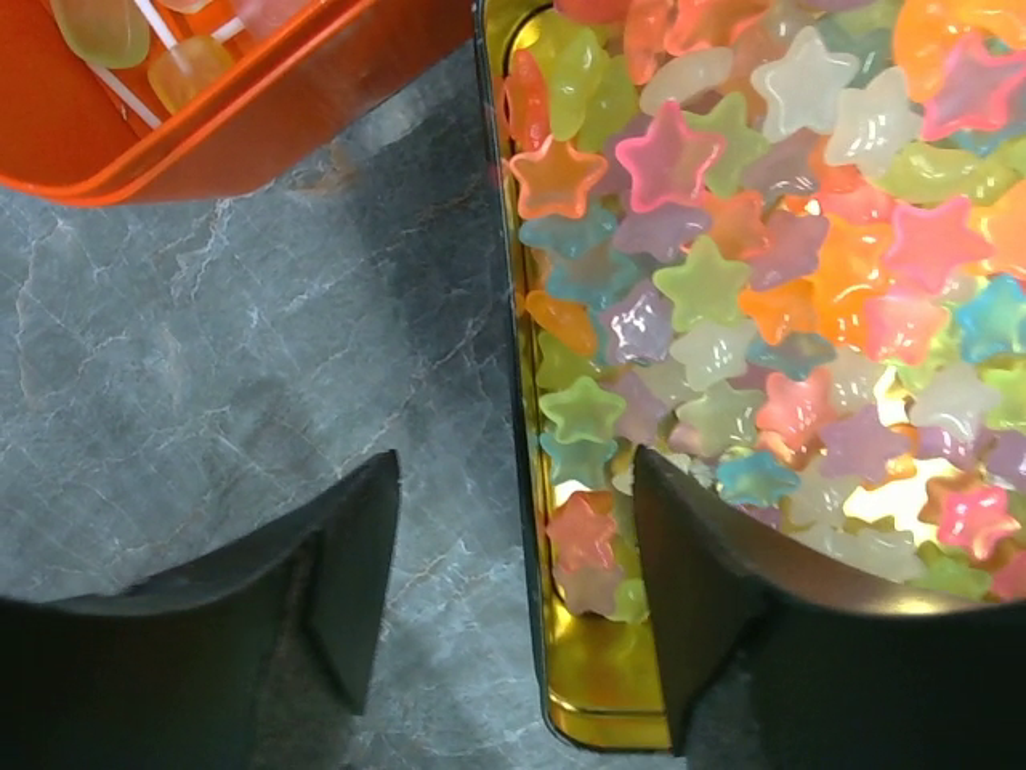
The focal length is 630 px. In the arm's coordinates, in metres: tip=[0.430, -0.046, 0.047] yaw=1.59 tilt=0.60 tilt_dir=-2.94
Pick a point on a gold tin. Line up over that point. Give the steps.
Gold tin: at (593, 661)
Going straight down, the gripper lands at: (524, 438)
Error right in the picture ≈ 0.021 m
Error up in the picture ≈ -0.062 m
Picture right, in the arm's axes = (cos(yaw), sin(yaw)) = (cos(1.59), sin(1.59)) = (-0.019, 1.000)
Picture up, in the arm's axes = (-sin(yaw), cos(yaw)) = (-1.000, -0.019)
Move = error right · picture right + error up · picture up = 0.021 · (-0.019, 1.000) + (-0.062) · (-1.000, -0.019) = (0.062, 0.022) m
Goal = tip + move = (0.430, -0.046) + (0.062, 0.022) = (0.492, -0.024) m
Distance to move = √(0.062² + 0.022²) = 0.066 m
Lined up before the move (within 0.02 m)? 0.066 ≥ 0.02, so no
